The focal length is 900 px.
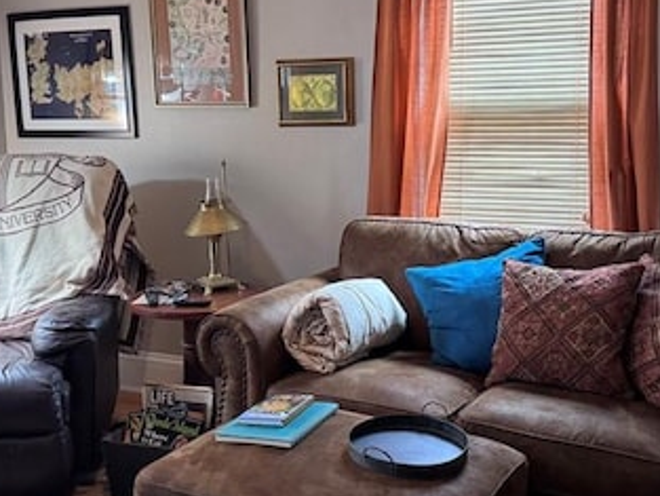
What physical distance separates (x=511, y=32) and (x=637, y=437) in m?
1.65

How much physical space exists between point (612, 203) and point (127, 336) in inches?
80.4

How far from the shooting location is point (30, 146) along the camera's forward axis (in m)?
4.46

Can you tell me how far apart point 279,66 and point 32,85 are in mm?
1365

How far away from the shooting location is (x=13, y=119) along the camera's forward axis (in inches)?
176

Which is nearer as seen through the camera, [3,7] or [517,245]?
[517,245]

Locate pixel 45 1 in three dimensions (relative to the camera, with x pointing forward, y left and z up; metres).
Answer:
(4.29, 1.35, 1.17)

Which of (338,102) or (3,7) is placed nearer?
(338,102)

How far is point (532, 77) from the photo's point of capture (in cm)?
335

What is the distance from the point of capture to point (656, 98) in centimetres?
307

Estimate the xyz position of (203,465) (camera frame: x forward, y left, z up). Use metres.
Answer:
(2.20, 0.31, -0.53)

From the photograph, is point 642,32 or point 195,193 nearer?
point 642,32

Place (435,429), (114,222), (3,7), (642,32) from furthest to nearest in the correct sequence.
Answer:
(3,7) > (114,222) > (642,32) > (435,429)

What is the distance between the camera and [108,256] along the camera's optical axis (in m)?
3.53

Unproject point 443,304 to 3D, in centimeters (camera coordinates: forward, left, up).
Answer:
(294, -37, -19)

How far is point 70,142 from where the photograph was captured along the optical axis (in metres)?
4.35

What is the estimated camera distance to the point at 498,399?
2.58 meters

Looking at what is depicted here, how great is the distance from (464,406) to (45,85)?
9.06ft

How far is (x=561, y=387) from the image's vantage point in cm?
266

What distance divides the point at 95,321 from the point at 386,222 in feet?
3.68

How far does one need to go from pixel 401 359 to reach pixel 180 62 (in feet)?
5.87

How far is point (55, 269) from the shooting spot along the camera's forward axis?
11.5ft

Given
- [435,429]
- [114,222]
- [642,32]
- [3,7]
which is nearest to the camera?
[435,429]
